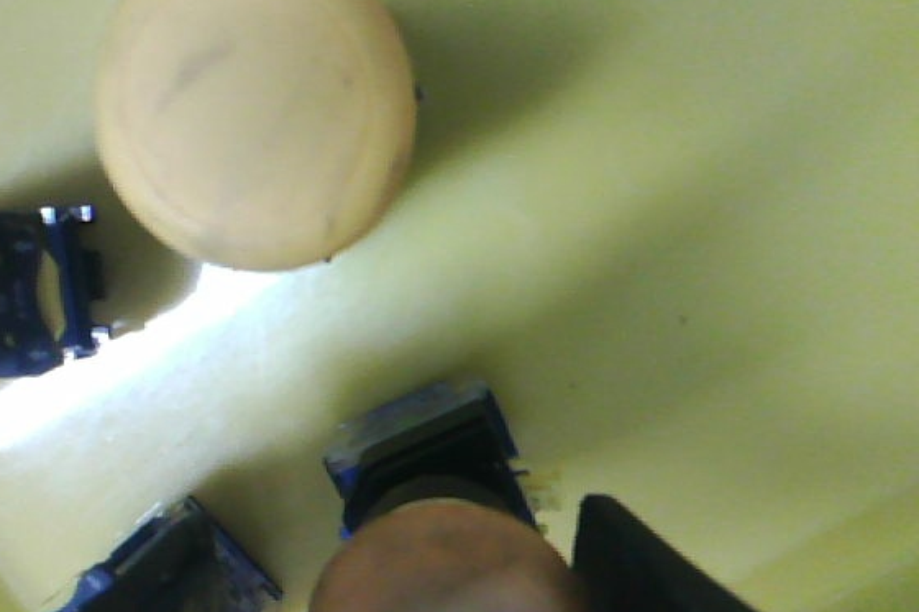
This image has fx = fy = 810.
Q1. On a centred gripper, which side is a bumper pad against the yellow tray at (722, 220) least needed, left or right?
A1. Left.

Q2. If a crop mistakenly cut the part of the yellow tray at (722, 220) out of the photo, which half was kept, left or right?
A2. Left.

